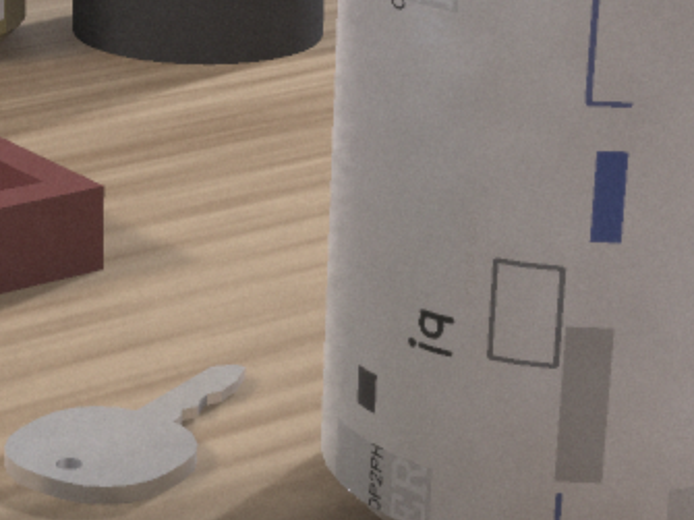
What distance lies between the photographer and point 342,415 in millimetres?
351

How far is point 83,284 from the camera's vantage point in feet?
1.444

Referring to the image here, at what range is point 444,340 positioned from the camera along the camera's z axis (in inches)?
13.05

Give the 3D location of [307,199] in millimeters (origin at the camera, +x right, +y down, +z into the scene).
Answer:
(-8, -12, 488)

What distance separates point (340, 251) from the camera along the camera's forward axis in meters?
0.346

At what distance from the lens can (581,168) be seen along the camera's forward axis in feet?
1.042

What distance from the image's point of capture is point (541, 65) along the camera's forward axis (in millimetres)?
314

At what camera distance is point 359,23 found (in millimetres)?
332

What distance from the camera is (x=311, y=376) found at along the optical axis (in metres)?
0.406

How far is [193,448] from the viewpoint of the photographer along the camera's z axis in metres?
0.371
